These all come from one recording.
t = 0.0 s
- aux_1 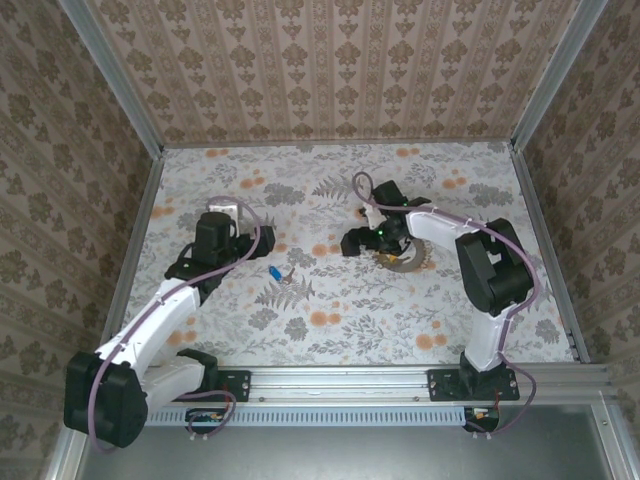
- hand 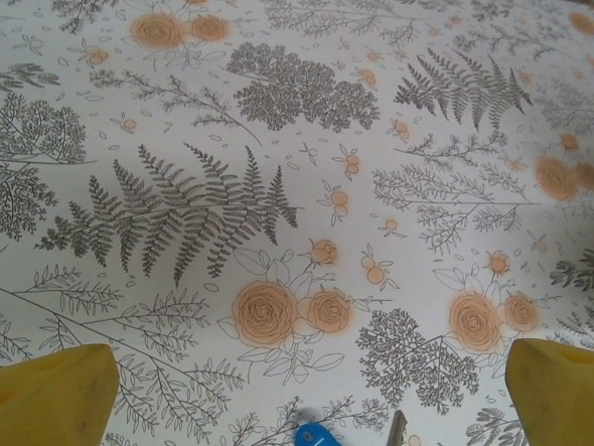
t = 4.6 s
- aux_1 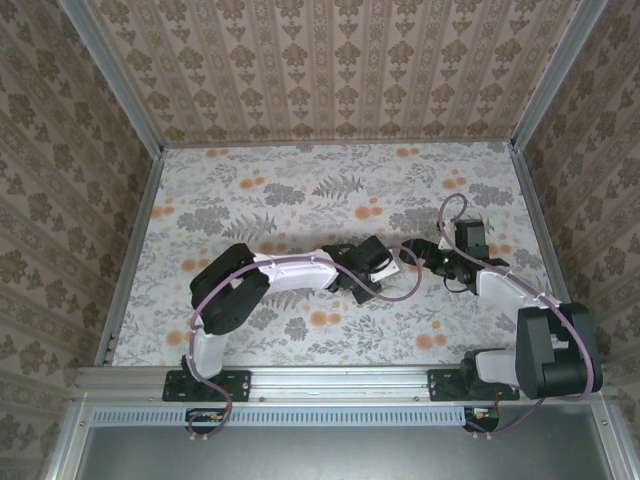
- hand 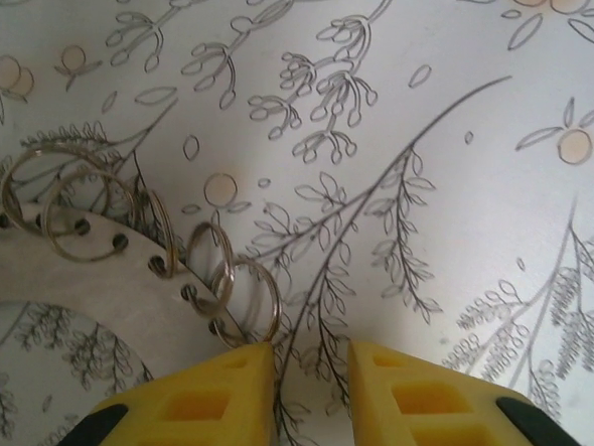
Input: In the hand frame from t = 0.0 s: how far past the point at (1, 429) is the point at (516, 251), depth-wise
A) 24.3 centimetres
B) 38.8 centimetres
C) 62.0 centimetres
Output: A) 24.3 centimetres
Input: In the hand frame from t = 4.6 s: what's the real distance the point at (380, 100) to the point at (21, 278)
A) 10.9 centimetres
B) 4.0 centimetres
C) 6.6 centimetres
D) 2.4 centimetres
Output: A) 10.9 centimetres
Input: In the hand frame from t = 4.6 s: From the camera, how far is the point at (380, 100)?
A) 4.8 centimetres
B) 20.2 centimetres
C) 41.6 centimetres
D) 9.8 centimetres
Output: D) 9.8 centimetres
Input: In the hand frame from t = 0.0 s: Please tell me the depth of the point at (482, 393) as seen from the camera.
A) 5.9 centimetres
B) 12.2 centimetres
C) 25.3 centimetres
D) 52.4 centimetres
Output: C) 25.3 centimetres
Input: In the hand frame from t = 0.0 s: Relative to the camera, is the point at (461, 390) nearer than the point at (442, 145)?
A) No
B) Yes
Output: B) Yes
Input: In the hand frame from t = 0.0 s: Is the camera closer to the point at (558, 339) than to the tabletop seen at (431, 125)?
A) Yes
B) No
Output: A) Yes
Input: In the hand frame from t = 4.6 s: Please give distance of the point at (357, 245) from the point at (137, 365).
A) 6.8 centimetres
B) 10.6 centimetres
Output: A) 6.8 centimetres
